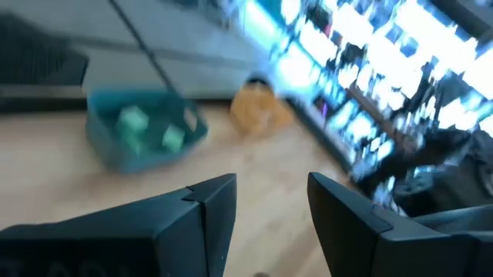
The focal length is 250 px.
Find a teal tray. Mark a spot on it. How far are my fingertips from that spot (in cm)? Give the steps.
Where the fingertips would meet: pixel (272, 184), depth ~ 11.0 cm
Teal tray: pixel (106, 100), depth ~ 32.9 cm
Forward = object depth - fingertip depth = 32.9 - 11.0 = 21.9 cm
Right of the fingertips ~ -19.9 cm
Down from the fingertips ~ -7.3 cm
Distance = sqrt(forward**2 + right**2 + down**2) = sqrt(21.9**2 + (-19.9)**2 + (-7.3)**2) = 30.5 cm
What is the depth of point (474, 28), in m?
3.383
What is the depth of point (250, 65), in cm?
338.5
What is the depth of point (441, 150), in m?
0.431
